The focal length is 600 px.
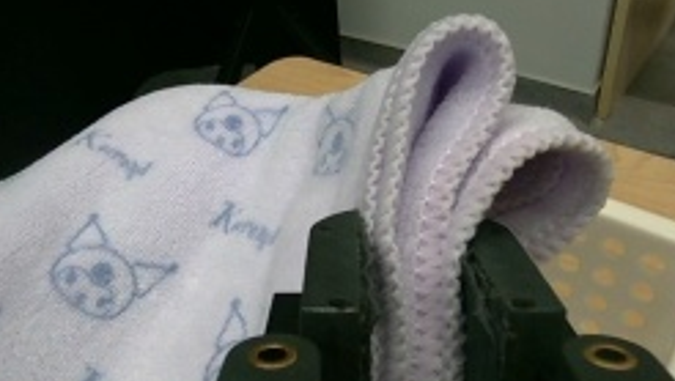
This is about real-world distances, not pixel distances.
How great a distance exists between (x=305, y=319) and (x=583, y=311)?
20.7 centimetres

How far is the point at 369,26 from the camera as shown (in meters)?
1.549

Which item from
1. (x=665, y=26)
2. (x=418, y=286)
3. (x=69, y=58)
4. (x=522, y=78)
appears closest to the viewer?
(x=418, y=286)

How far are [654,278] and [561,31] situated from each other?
1.198m

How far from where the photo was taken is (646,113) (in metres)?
1.363

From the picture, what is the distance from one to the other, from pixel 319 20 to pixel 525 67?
0.486 metres

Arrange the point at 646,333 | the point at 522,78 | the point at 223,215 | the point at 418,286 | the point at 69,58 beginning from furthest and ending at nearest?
the point at 522,78 → the point at 69,58 → the point at 646,333 → the point at 223,215 → the point at 418,286

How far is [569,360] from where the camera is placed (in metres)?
0.068

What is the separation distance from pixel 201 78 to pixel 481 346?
4.518 feet

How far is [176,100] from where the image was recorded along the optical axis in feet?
0.602

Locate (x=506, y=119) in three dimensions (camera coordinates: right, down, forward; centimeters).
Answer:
(3.0, -1.2, 10.5)

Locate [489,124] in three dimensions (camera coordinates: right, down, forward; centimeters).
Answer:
(2.5, -1.1, 9.6)

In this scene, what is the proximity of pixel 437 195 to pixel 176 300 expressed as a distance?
83 mm

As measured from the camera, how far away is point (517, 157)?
0.095m

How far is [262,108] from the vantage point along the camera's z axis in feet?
0.601

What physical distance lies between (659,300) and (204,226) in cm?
17.1

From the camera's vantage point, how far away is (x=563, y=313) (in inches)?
2.91

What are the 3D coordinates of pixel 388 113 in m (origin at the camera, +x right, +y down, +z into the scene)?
(0.009, -0.013, 0.103)

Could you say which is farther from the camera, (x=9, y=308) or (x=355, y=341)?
(x=9, y=308)

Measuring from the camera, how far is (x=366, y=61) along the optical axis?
1.571 m

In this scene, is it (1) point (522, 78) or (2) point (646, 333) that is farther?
(1) point (522, 78)

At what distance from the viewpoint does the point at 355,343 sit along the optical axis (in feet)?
0.244
